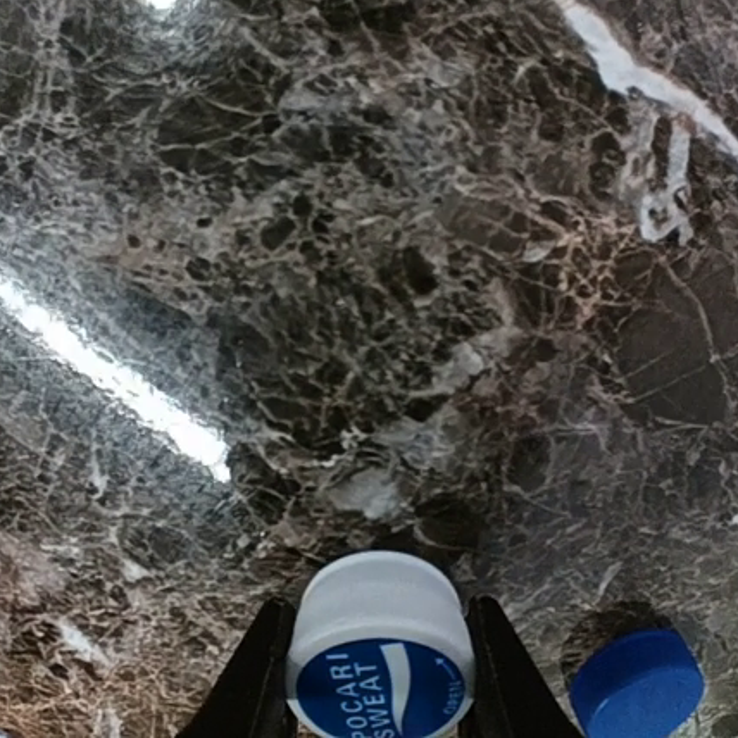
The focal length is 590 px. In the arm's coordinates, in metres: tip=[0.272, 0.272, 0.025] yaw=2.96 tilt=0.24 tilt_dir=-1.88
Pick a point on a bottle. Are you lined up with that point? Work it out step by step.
Bottle: at (381, 659)
Going straight down, the gripper lands at: (380, 625)
Gap right in the picture: about 0.000 m
Gap up in the picture: about 0.009 m (measured in the arm's xy plane; from this camera angle, the point appears below the landing spot)
Picture right, in the arm's axes = (cos(yaw), sin(yaw)) = (cos(2.96), sin(2.96)) = (-0.984, 0.181)
Picture up, in the arm's axes = (-sin(yaw), cos(yaw)) = (-0.181, -0.984)
Move = gap right * picture right + gap up * picture up = 0.000 * (-0.984, 0.181) + 0.009 * (-0.181, -0.984) = (-0.002, -0.009) m
Target = tip + move = (0.272, 0.272) + (-0.002, -0.009) = (0.270, 0.263) m
Length of the move = sqrt((-0.002)^2 + (-0.009)^2) = 0.009 m
Lined up (within 0.02 m)? 0.009 < 0.02, so yes
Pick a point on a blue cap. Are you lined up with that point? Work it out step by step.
Blue cap: at (638, 687)
Going straight down, the gripper lands at: (380, 625)
Gap right in the picture: about 0.056 m
Gap up in the picture: about -0.026 m
Picture right, in the arm's axes = (cos(yaw), sin(yaw)) = (cos(2.96), sin(2.96)) = (-0.984, 0.181)
Picture up, in the arm's axes = (-sin(yaw), cos(yaw)) = (-0.181, -0.984)
Move = gap right * picture right + gap up * picture up = 0.056 * (-0.984, 0.181) + (-0.026) * (-0.181, -0.984) = (-0.050, 0.036) m
Target = tip + move = (0.272, 0.272) + (-0.050, 0.036) = (0.222, 0.308) m
Length of the move = sqrt((-0.050)^2 + 0.036^2) = 0.062 m
Lined up (within 0.02 m)? 0.062 >= 0.02, so no
